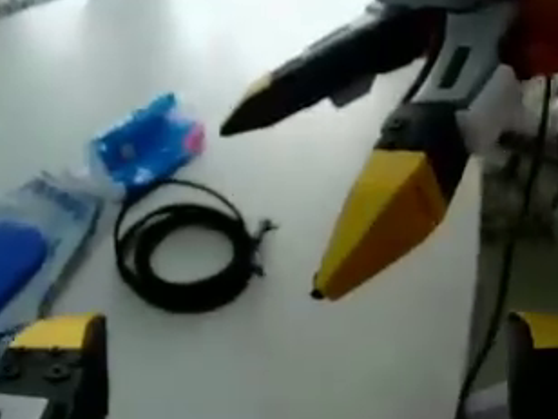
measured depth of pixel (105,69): 21.3 inches
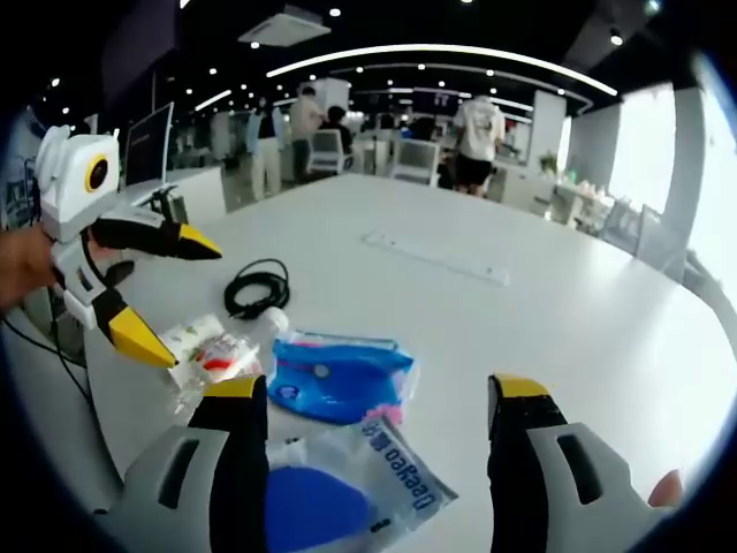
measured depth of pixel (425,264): 17.2 inches
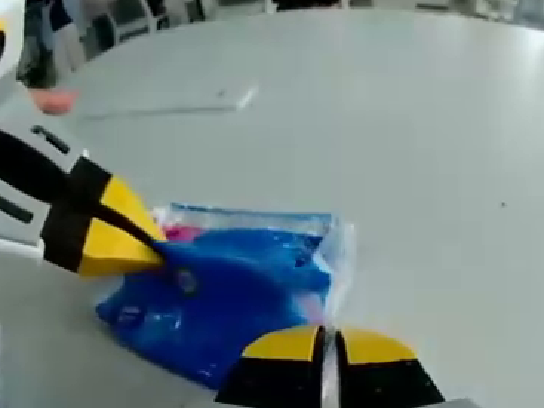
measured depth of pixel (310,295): 5.3 inches
